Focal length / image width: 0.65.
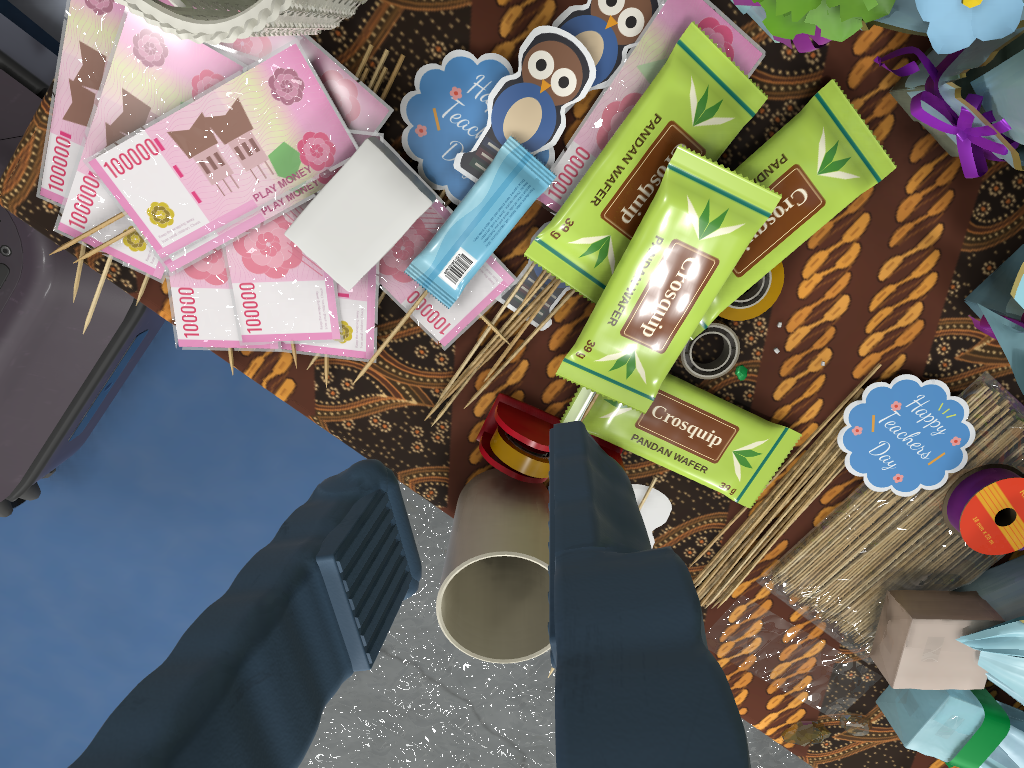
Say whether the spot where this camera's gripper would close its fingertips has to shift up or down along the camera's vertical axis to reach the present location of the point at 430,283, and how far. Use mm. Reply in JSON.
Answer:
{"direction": "up", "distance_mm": 91}

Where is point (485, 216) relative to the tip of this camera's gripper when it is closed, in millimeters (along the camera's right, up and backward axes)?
(-29, 129, -211)

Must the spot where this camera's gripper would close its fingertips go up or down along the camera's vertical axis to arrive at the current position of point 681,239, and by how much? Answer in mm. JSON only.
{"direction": "up", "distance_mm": 111}

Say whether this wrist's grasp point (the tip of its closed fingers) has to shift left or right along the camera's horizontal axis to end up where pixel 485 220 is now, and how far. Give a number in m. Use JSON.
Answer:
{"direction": "left", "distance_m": 0.029}

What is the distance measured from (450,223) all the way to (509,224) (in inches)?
1.40

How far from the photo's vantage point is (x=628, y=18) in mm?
382

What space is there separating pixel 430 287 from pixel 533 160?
3.88 inches

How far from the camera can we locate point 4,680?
0.888 metres

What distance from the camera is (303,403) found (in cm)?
46.7

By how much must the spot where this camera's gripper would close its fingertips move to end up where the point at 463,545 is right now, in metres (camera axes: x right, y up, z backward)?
(-0.042, -0.068, -0.210)

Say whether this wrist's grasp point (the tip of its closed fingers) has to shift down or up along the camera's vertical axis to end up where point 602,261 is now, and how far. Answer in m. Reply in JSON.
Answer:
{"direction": "up", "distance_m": 0.104}

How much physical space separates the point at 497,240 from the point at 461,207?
0.095 ft

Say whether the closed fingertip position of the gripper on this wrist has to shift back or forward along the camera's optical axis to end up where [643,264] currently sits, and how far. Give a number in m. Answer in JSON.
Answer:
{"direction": "forward", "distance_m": 0.202}

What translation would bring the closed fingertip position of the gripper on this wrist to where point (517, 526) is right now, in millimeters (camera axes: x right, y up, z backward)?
(-10, -58, -217)

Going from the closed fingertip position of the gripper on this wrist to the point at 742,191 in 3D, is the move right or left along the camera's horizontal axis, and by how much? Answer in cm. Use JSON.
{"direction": "right", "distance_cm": 11.6}

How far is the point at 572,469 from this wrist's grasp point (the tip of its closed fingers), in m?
0.038

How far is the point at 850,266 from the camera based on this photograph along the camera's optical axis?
435 mm

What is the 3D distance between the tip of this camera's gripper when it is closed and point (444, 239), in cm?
25.0

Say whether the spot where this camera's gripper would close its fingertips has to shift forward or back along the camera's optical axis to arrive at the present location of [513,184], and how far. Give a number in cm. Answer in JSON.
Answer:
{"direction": "forward", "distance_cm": 20.6}

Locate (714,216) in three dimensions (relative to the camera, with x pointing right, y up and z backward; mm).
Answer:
(114, 95, -379)
